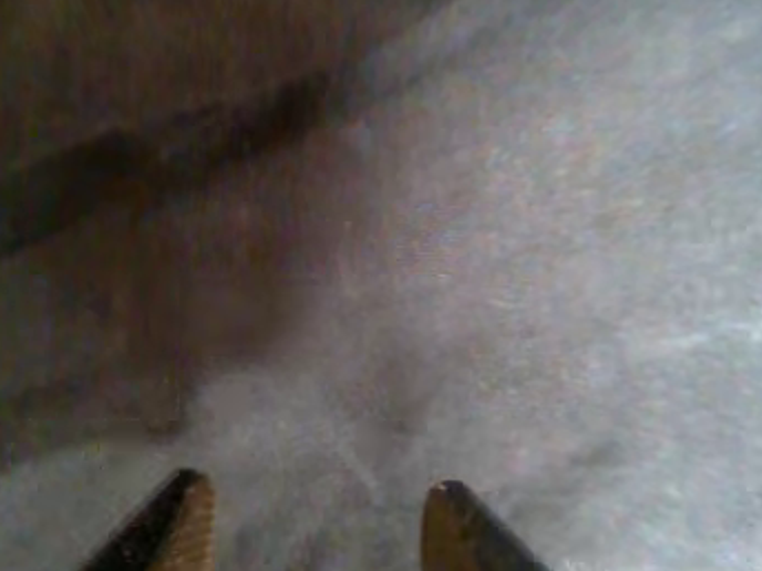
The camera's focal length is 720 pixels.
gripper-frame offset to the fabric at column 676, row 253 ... Right: 5.5 centimeters, then up: 2.4 centimeters, then forward: 2.7 centimeters.
